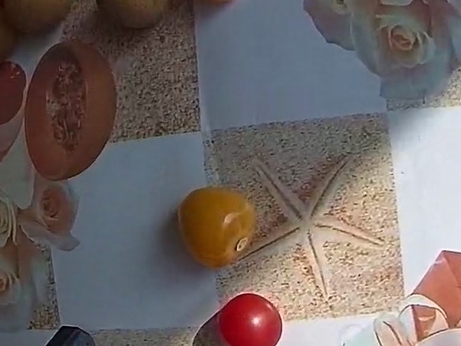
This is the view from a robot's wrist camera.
Operator: If the photo were rotated 90 degrees clockwise, would the red tomato seen at [251, 325] appear above or below the brown fruit seen at [37, 0]?
Robot: Below
Operator: If the red tomato seen at [251, 325] is struck on the side facing toward the brown fruit seen at [37, 0], which way does it get knocked from the camera's view, left or right?
Robot: Right
Operator: If you slide a sheet of paper up over the printed photo from its bottom edge, which of the red tomato seen at [251, 325] or the brown fruit seen at [37, 0] gets hidden first?
Robot: The red tomato
